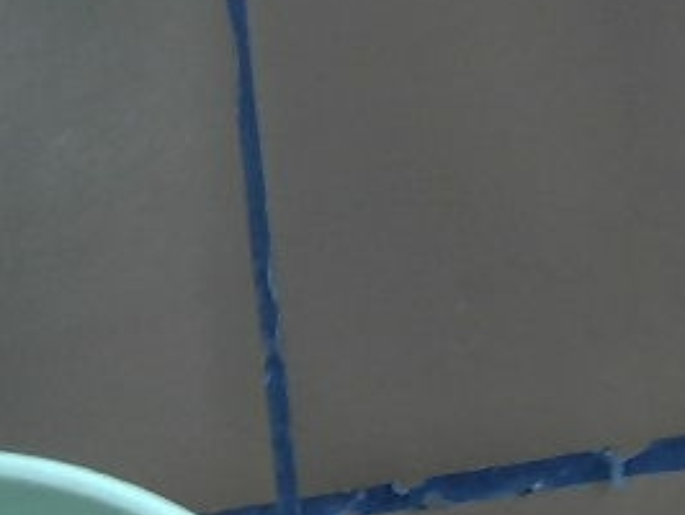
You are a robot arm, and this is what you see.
Input: How far does the camera sit from point [384, 217] (millimeters)? Roughly is fine. Tell me briefly.
Output: About 415 mm from the camera.
Input: What's the range from the camera to point [292, 50] (millimeters)? Roughly is fine. Tell me briefly.
Output: Approximately 453 mm.
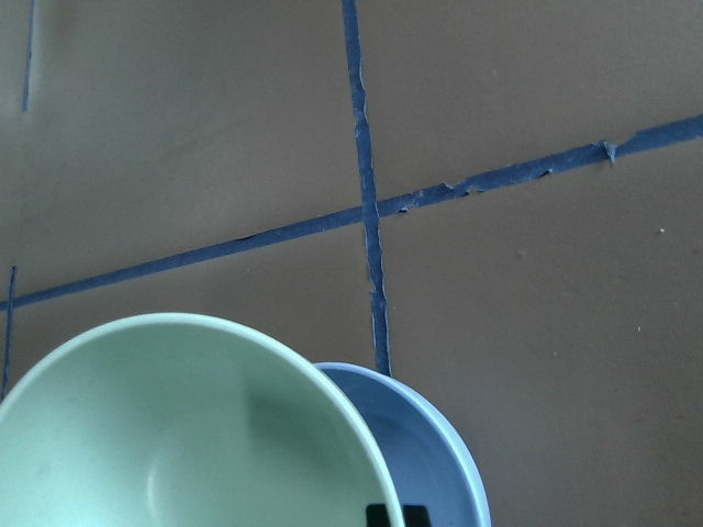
Input: How far does the camera sit from point [540, 307] (millimeters)? Roughly is fine. Tell me briefly.
Output: About 242 mm from the camera.
Input: What's the range from the camera to point [190, 423] (millimeters)? Roughly is fine. Tell me briefly.
Output: Approximately 188 mm.
